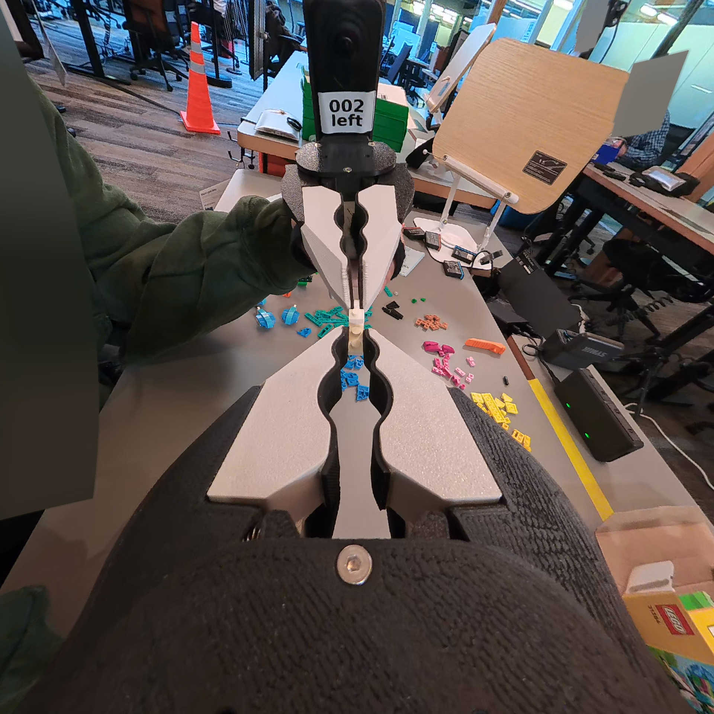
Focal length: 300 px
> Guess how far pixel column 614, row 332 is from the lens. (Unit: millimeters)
about 1995 mm
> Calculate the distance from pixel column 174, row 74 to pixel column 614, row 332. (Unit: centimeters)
about 554.9 cm
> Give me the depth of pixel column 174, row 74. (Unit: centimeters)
about 377.6 cm
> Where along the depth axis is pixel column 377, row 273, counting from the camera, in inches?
about 6.4 in
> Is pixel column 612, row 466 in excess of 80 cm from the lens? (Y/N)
N
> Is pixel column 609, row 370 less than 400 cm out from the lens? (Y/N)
Y
